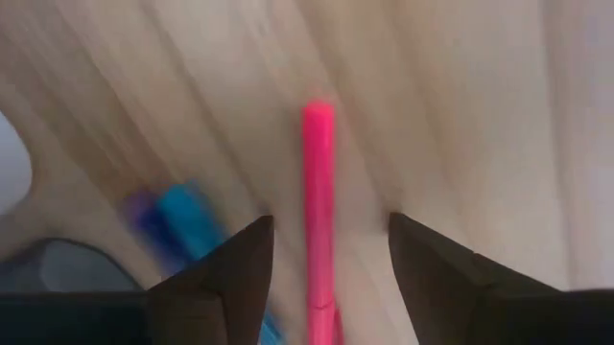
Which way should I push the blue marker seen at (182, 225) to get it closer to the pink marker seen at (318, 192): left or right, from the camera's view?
right
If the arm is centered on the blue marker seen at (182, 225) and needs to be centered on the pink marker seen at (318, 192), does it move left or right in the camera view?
right
